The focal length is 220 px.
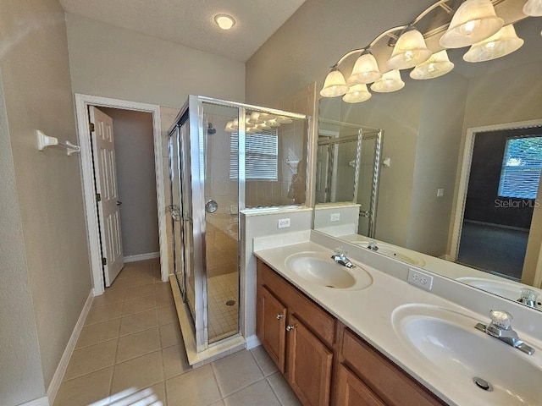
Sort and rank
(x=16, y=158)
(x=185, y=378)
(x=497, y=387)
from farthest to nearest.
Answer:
(x=185, y=378) > (x=16, y=158) > (x=497, y=387)

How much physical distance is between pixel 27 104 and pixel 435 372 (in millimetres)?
2283

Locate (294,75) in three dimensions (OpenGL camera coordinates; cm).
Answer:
(21, 113, -198)

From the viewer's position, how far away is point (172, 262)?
2.83 metres

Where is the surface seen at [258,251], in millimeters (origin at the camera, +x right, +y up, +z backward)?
(-89, -354, -1627)

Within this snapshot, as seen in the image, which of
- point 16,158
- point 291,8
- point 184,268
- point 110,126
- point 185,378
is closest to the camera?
point 16,158

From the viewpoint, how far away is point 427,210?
46.4 inches

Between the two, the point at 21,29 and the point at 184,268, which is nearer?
the point at 21,29

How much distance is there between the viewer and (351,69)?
149 centimetres

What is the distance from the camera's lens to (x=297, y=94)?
1944 mm

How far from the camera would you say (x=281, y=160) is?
2.07 m

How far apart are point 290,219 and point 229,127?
86 cm

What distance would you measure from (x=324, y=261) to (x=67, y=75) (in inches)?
109

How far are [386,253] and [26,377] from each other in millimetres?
2158

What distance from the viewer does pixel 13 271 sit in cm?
117

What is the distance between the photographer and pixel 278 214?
1698 millimetres

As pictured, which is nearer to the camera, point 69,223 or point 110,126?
point 69,223

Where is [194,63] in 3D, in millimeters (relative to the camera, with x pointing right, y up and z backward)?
(-892, 1631, -2602)

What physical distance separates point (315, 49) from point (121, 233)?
10.9 feet

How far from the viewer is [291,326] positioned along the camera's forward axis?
1.27 metres

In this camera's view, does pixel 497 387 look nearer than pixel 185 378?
Yes

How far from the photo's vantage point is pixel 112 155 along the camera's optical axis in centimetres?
285

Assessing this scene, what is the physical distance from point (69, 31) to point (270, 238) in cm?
268
